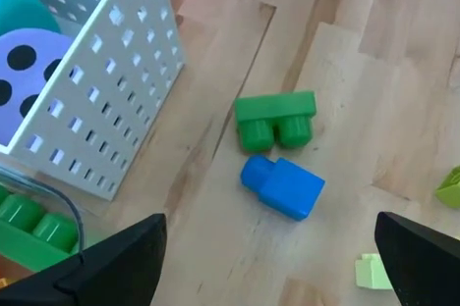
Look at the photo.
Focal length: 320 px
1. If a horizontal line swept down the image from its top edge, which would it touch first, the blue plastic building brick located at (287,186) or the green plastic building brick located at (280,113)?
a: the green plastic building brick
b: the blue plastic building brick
a
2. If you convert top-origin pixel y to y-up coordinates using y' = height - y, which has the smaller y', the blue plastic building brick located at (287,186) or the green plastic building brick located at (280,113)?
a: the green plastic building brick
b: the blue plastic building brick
b
